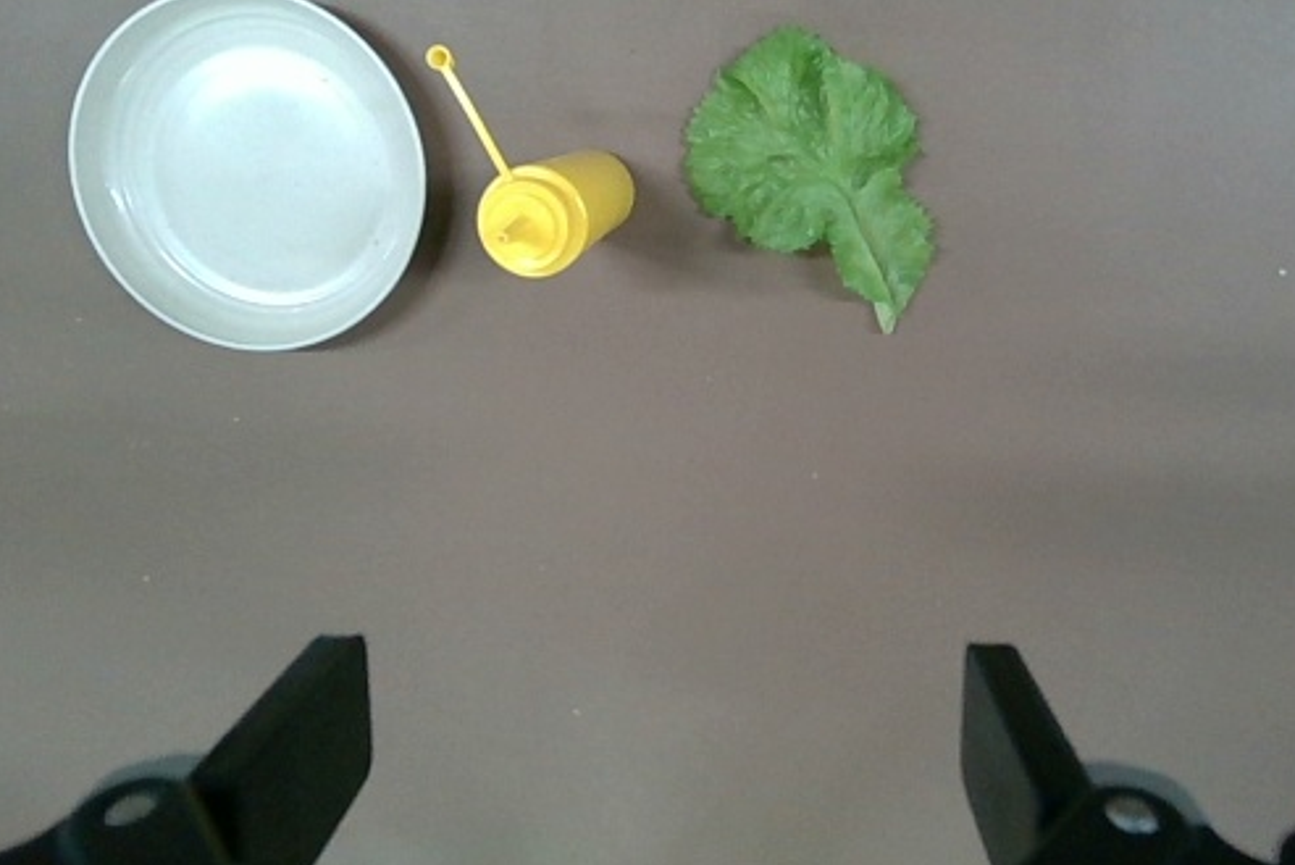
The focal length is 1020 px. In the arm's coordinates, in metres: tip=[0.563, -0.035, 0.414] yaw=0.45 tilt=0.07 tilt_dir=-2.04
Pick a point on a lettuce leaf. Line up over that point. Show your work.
Lettuce leaf: pixel (802, 135)
Spot straight below the gripper: (754, 287)
Gap right in the image ≈ 0.026 m
Gap up in the image ≈ 0.084 m
Image right, in the arm's axes = (cos(yaw), sin(yaw)) = (cos(0.45), sin(0.45)) = (0.900, 0.435)
Image up, in the arm's axes = (-sin(yaw), cos(yaw)) = (-0.435, 0.900)
Move = gap right * image right + gap up * image up = 0.026 * (0.900, 0.435) + 0.084 * (-0.435, 0.900) = (-0.013, 0.087) m
New position = tip + move = (0.563, -0.035) + (-0.013, 0.087) = (0.550, 0.052) m
Length of the move = sqrt((-0.013)^2 + 0.087^2) = 0.088 m
Already lined up (within 0.02 m)? 0.088 >= 0.02, so no
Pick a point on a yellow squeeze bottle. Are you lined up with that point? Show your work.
Yellow squeeze bottle: pixel (545, 211)
Spot straight below the gripper: (754, 287)
Gap right in the image ≈ -0.081 m
Gap up in the image ≈ 0.055 m
Image right, in the arm's axes = (cos(yaw), sin(yaw)) = (cos(0.45), sin(0.45)) = (0.900, 0.435)
Image up, in the arm's axes = (-sin(yaw), cos(yaw)) = (-0.435, 0.900)
Move = gap right * image right + gap up * image up = -0.081 * (0.900, 0.435) + 0.055 * (-0.435, 0.900) = (-0.097, 0.014) m
New position = tip + move = (0.563, -0.035) + (-0.097, 0.014) = (0.466, -0.021) m
Length of the move = sqrt((-0.097)^2 + 0.014^2) = 0.098 m
Lined up (within 0.02 m)? 0.098 >= 0.02, so no
